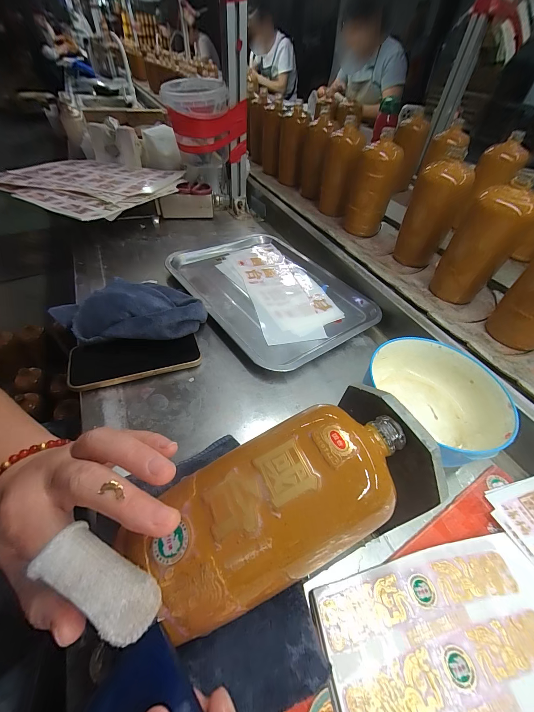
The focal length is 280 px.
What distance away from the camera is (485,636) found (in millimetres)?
214

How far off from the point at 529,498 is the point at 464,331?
239 mm

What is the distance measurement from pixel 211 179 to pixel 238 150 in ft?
0.380

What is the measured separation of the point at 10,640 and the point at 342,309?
52.7 cm

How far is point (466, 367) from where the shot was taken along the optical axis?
365 mm

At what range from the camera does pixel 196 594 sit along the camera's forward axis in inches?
5.53

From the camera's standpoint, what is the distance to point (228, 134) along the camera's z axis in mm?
620

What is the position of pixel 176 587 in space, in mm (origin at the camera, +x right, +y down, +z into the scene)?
(-46, 117, 141)

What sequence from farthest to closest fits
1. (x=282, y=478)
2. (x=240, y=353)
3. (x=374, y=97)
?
(x=374, y=97) → (x=240, y=353) → (x=282, y=478)

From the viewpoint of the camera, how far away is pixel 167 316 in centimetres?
36.5

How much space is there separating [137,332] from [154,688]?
32.6 cm

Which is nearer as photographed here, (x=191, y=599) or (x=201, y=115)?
(x=191, y=599)

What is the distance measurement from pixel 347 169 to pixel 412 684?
2.624 ft

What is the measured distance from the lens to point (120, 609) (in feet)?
0.412

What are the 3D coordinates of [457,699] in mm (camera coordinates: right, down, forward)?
(131, 236, 191)

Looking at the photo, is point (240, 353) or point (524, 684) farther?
point (240, 353)

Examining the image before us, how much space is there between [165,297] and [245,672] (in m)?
0.389

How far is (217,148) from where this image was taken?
0.633m

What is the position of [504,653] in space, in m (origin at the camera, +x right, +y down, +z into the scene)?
(0.178, 0.223, 0.208)

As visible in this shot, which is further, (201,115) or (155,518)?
(201,115)

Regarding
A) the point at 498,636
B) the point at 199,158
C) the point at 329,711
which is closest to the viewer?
the point at 329,711

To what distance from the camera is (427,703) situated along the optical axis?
0.189 meters

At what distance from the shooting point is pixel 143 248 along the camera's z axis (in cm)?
58.8
